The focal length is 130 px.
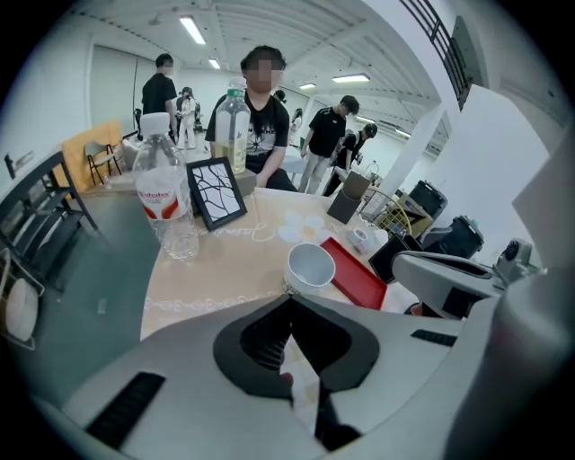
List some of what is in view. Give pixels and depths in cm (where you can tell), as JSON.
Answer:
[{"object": "water bottle", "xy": [165, 198]}, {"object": "red tray", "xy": [355, 275], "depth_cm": 29.6}, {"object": "cup", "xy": [311, 267], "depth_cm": 22.9}]

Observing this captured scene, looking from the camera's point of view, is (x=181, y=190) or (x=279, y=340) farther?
(x=181, y=190)

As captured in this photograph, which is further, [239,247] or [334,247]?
[334,247]

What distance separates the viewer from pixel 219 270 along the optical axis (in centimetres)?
21.8

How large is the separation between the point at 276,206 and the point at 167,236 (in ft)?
0.978

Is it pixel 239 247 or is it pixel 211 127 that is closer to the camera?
pixel 239 247

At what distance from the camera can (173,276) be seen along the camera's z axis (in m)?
0.180

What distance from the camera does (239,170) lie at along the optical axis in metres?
0.344

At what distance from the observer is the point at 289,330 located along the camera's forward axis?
0.097m

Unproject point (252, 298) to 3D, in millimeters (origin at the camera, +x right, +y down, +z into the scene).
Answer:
(-57, 113, 202)

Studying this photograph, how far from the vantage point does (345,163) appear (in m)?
2.083

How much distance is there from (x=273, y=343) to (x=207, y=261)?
19.9 centimetres

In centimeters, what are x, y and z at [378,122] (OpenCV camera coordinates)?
(342.6, -404.0, 377.8)

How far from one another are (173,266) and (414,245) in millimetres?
551

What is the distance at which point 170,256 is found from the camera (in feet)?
0.655

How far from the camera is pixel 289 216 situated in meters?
0.388

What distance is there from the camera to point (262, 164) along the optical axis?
0.776 meters

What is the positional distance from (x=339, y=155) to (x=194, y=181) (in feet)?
8.013
